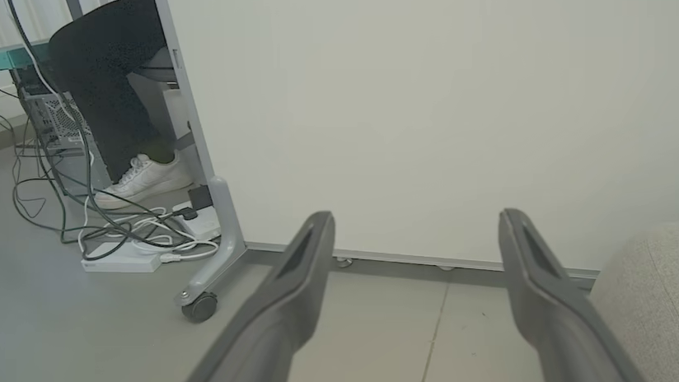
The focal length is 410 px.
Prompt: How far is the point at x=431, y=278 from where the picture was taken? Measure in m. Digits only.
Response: 0.909

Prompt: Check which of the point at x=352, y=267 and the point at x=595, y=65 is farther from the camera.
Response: point at x=352, y=267

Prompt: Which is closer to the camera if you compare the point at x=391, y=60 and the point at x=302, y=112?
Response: point at x=391, y=60

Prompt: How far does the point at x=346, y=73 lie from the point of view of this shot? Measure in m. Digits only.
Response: 0.724

